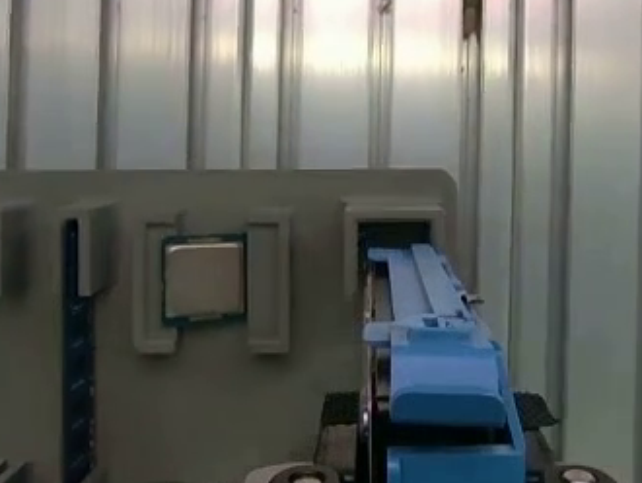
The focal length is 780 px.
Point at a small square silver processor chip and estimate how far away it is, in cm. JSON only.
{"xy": [203, 269], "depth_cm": 32.0}
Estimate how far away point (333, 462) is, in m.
0.127
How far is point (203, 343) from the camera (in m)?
0.328
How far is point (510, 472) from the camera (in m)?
0.120
